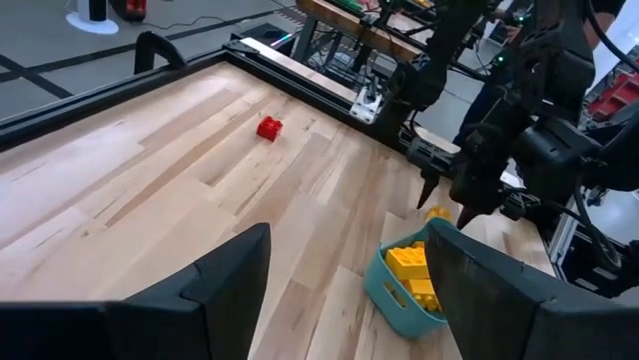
Does the spot at 304,55 sit beyond the 4000 millimetres mark from the camera?
No.
Find which of the spot at 491,261 and the spot at 305,330 lies farther from the camera.
The spot at 305,330.
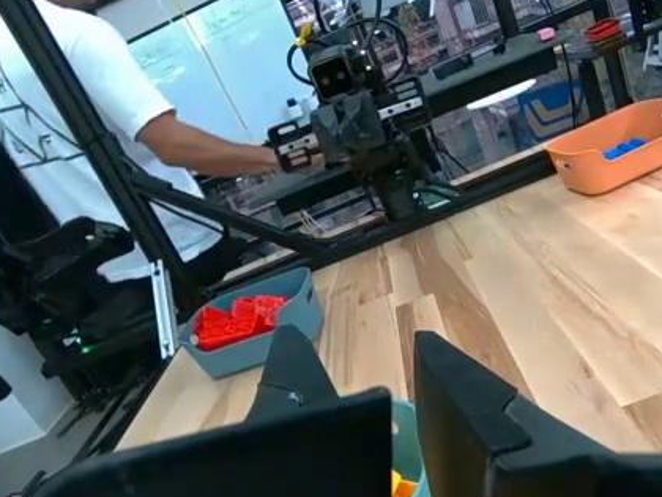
Does the spot at 624,423 sit beyond the 500 millimetres mark from the camera?
No.
Find which of the spot at 479,482 and the spot at 100,396 lies farther from the camera.
The spot at 100,396.
